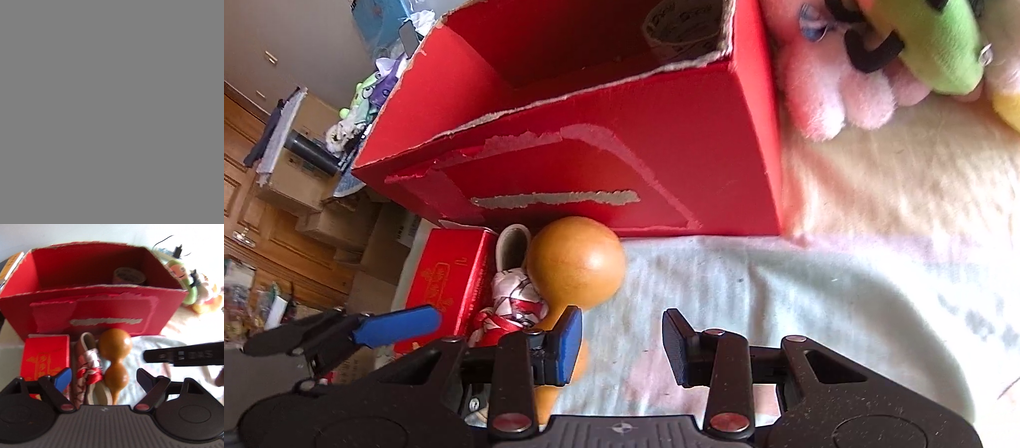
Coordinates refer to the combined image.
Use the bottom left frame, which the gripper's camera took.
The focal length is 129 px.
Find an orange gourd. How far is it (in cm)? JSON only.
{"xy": [115, 344], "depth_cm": 19.6}
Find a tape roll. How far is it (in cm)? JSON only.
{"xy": [129, 275], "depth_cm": 32.8}
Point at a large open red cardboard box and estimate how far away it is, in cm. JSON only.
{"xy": [84, 313], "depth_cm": 18.0}
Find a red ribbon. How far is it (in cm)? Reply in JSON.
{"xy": [94, 376], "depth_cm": 17.5}
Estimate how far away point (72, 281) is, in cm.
32.6
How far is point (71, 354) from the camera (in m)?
0.21
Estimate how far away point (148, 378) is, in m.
0.11
